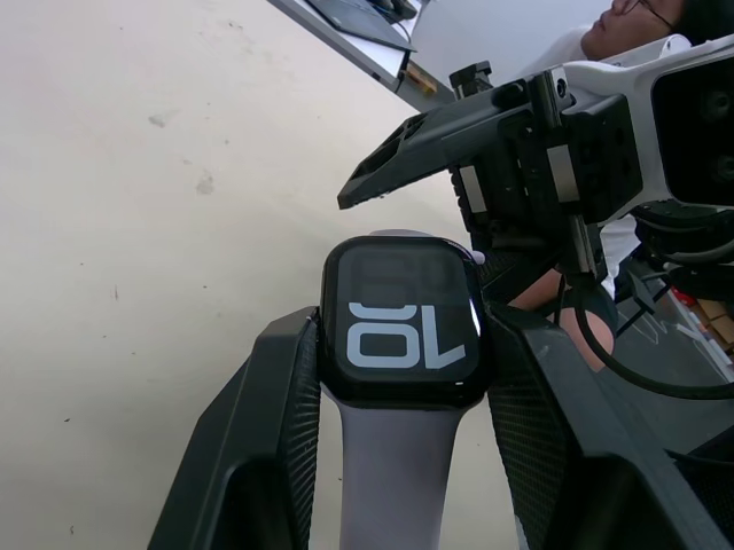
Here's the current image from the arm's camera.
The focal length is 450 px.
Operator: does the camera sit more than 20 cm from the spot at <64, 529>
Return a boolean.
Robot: false
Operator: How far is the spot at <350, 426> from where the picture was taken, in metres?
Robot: Depth: 0.089 m.
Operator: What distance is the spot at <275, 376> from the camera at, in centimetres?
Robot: Approximately 6.9 cm.
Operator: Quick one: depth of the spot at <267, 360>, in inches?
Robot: Around 2.9 in.
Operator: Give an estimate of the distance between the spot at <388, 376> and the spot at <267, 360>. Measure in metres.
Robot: 0.023 m
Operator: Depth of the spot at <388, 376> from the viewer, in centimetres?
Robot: Somewhere near 8.3 cm.
